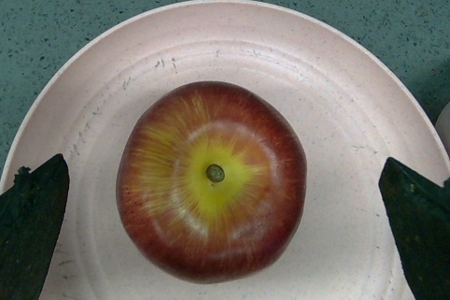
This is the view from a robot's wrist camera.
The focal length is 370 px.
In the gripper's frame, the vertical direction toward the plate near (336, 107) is down.
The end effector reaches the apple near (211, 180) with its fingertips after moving 0.1 centimeters left, 2.4 centimeters down and 2.2 centimeters forward.
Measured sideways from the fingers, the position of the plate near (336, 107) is 7.8 centimeters right.
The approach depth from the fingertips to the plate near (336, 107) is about 10.8 centimeters.
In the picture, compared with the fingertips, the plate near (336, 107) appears higher.
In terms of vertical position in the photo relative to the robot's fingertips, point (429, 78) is further up.
